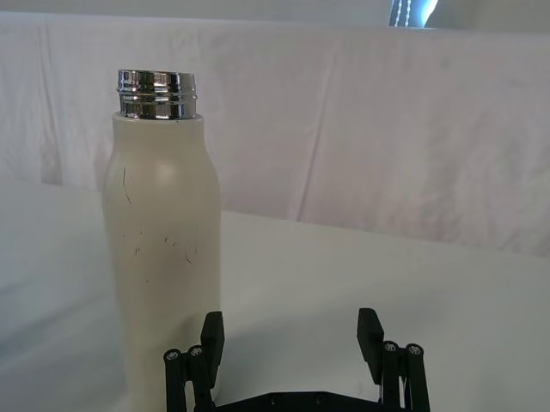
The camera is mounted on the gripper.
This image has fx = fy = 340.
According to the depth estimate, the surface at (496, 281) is 436 mm from the camera.
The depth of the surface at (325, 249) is 496 mm.
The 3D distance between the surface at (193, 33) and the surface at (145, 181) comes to 488 mm.
